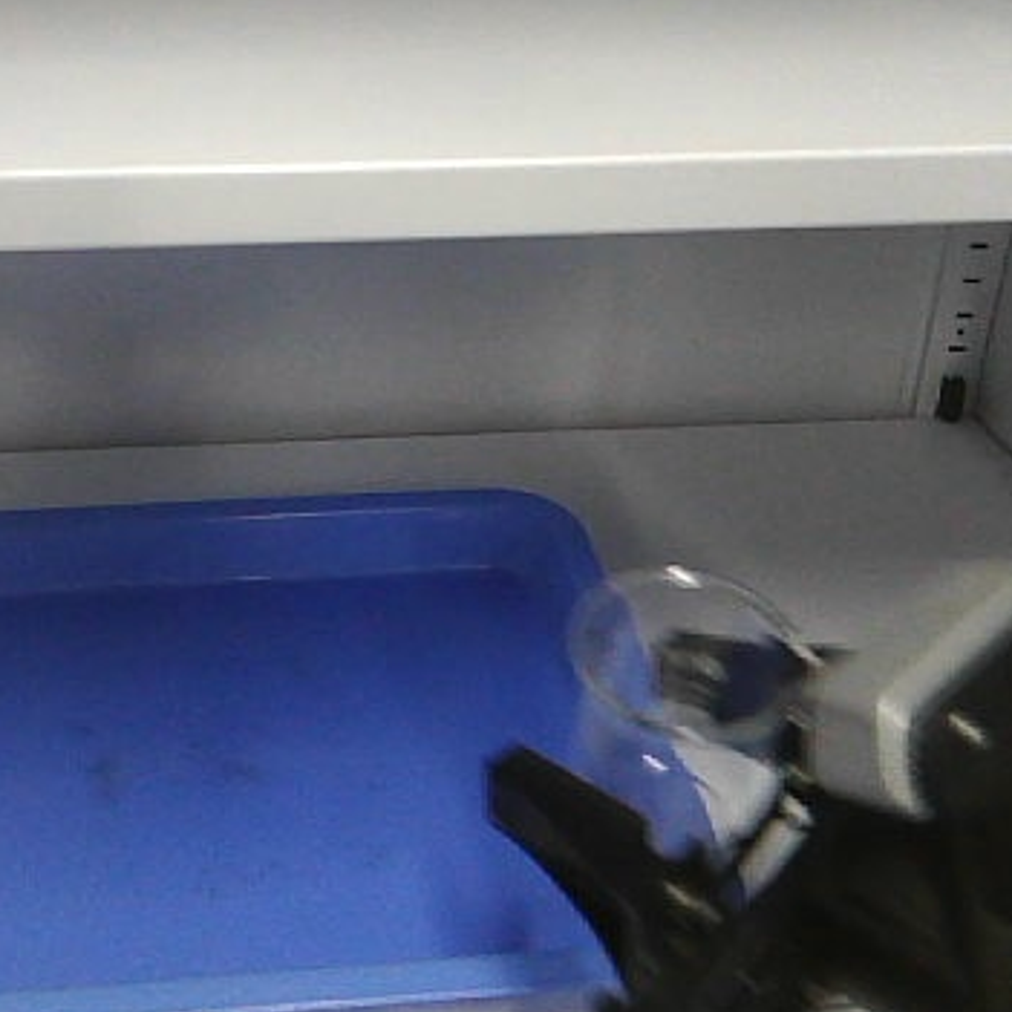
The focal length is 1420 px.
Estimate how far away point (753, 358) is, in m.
0.773
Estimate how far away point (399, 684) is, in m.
0.579
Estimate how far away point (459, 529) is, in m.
0.640
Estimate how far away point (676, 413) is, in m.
0.778
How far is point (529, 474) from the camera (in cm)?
72.7
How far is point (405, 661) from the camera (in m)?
0.590
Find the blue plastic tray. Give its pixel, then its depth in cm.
(220, 765), 53.8 cm
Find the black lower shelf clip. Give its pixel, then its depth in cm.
(952, 387), 78.1 cm
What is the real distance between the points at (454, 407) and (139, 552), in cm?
21.5
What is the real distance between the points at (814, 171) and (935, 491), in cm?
45.0
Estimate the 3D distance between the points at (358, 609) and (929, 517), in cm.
29.4
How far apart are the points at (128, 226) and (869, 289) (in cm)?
55.4
